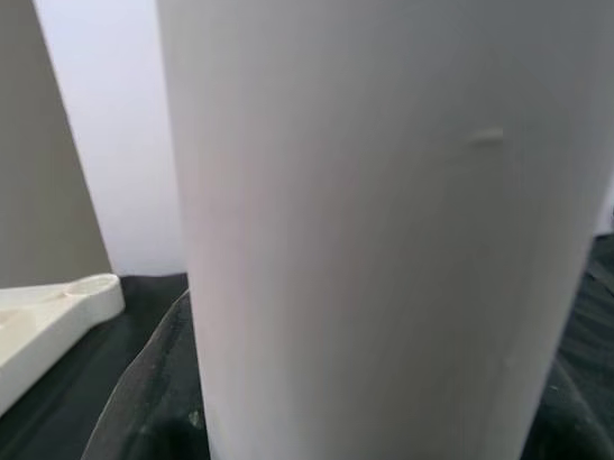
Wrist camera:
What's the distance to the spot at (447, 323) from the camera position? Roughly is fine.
0.05 m
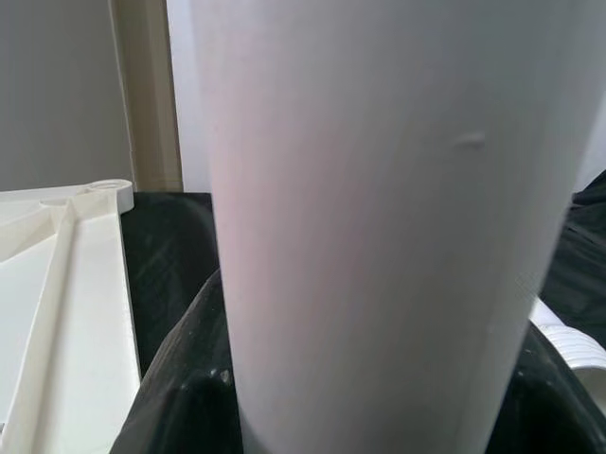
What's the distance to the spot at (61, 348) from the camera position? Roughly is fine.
0.25 m
